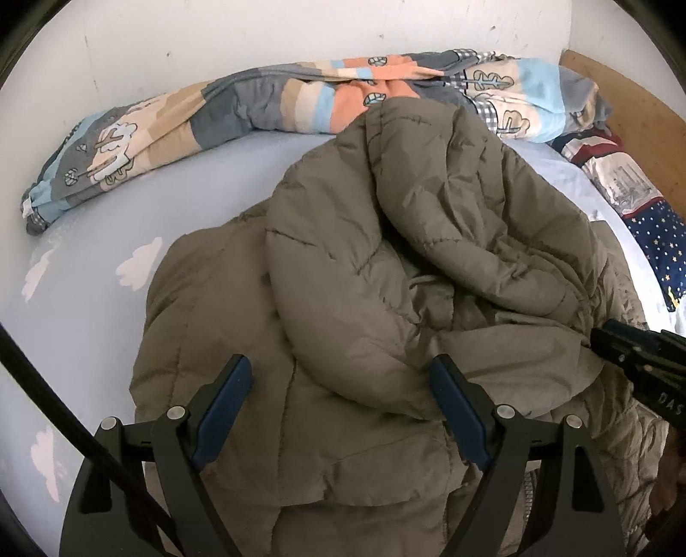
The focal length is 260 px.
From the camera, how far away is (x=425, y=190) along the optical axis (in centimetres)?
12.2

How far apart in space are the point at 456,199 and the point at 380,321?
0.07 m

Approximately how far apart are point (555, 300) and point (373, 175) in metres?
0.13

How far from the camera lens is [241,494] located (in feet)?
0.28

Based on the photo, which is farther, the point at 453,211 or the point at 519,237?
the point at 519,237

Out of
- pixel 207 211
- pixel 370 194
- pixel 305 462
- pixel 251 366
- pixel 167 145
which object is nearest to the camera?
pixel 305 462

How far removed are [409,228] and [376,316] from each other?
0.147ft

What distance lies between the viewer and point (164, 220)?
1.011 ft

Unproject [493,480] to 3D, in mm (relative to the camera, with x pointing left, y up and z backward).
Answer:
(-36, -47, -43)

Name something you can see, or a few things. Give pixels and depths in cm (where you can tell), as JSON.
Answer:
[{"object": "bed", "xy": [86, 309]}, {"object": "white wall", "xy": [299, 30]}, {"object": "wooden headboard", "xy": [634, 112]}, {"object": "rolled patchwork quilt", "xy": [266, 102], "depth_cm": 38.7}]

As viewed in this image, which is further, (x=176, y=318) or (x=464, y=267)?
(x=176, y=318)

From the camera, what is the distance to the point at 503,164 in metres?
0.15

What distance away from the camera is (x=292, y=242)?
0.434 ft

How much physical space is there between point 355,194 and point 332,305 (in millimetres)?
64

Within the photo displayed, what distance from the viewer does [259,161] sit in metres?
0.39

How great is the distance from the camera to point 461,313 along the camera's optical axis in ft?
0.40

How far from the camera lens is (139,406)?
0.381 ft

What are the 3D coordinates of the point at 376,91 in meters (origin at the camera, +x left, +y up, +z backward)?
(-0.067, 0.367, -0.397)
